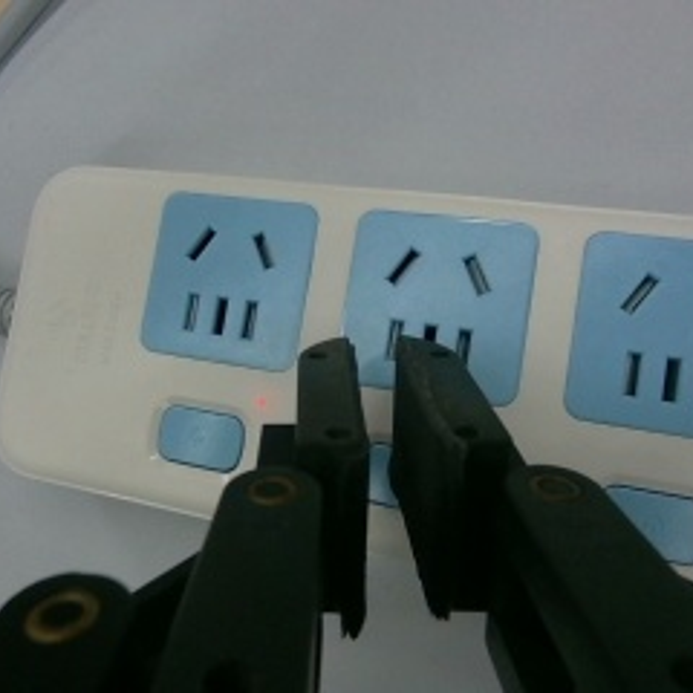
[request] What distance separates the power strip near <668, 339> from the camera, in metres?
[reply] 0.107m.
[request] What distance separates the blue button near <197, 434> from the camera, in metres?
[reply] 0.125m.
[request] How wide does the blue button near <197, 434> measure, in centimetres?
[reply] 1.1cm.
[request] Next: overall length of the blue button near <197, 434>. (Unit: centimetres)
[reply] 1.8cm.
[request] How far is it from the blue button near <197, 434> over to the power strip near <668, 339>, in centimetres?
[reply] 8.8cm.
